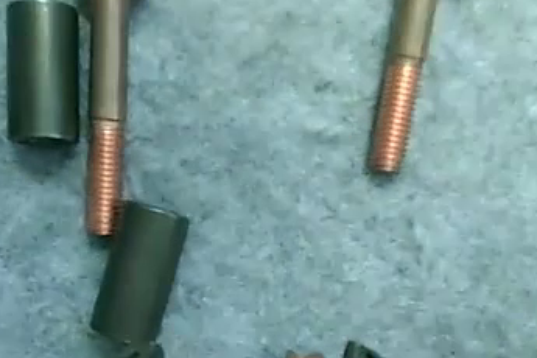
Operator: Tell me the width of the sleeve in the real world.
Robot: 1.6cm
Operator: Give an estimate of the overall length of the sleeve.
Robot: Best guess, 3.5cm.
